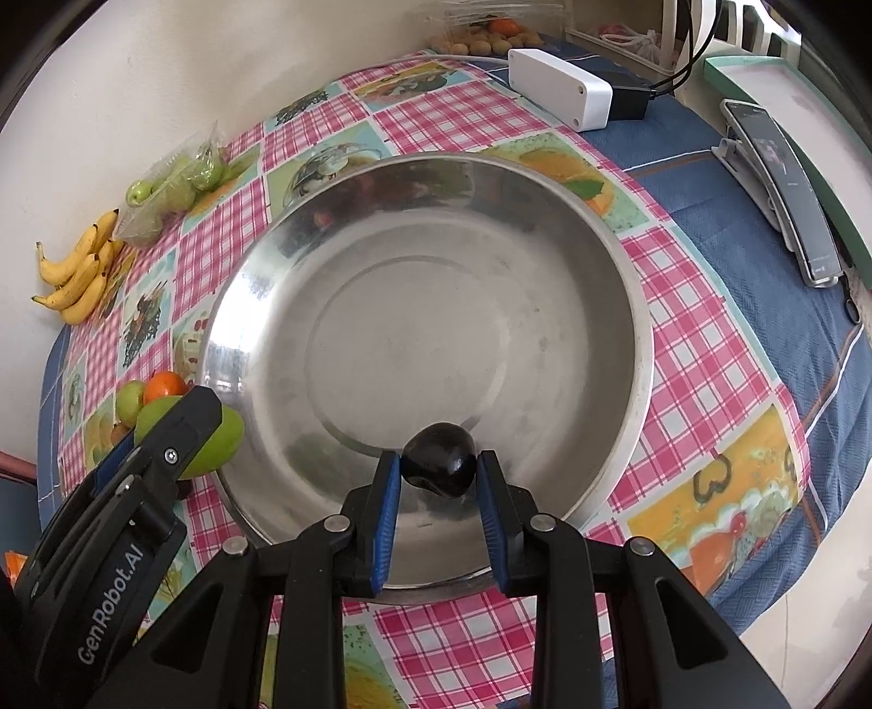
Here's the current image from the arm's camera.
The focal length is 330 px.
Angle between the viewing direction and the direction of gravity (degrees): 24 degrees
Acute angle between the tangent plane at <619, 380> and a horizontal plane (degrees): 69 degrees
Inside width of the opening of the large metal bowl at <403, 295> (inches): 8.5 inches
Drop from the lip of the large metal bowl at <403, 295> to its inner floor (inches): 1.2 inches
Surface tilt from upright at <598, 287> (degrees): 25 degrees
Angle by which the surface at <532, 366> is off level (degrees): 4 degrees
